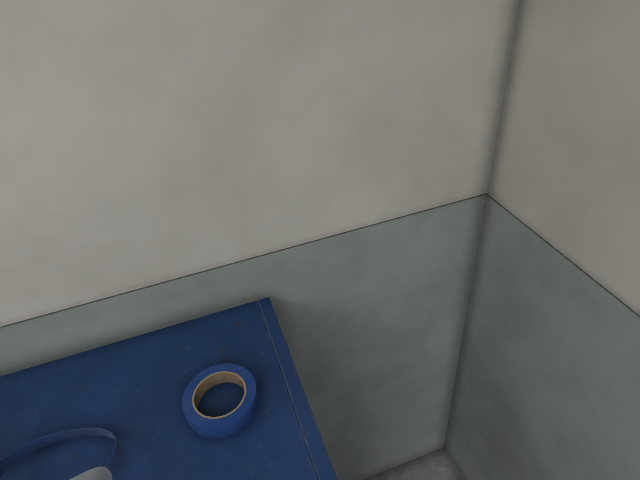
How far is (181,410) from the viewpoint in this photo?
0.71 metres

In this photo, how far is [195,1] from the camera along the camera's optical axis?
57.6cm

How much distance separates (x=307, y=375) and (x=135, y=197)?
1.950 ft

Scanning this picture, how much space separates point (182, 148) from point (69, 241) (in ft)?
0.74

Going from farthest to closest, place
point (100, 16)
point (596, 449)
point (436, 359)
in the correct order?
point (436, 359), point (596, 449), point (100, 16)

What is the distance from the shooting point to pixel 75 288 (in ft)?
2.46

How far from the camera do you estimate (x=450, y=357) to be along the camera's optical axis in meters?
1.24

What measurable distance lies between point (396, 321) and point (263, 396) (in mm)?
447

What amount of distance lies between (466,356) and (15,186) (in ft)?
3.47

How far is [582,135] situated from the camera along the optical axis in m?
0.67

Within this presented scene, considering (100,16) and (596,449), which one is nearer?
(100,16)

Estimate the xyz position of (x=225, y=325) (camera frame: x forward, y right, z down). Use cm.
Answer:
(84.2, -17.3, 15.6)

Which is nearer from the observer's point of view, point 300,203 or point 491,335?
point 300,203

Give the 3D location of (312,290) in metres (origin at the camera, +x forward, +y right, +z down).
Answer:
(0.925, -0.015, 0.101)

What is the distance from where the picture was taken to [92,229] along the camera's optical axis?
0.70 meters

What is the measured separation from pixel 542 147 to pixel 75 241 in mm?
756

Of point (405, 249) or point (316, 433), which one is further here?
point (405, 249)

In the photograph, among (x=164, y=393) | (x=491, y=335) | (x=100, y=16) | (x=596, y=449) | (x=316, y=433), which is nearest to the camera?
(x=100, y=16)

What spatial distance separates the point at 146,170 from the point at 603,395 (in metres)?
0.82

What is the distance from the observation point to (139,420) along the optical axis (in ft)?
2.30

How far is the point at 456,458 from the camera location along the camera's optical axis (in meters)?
1.46

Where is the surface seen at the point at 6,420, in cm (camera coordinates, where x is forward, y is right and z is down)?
(72.0, -49.0, 28.2)

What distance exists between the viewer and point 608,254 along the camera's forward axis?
68.5 cm
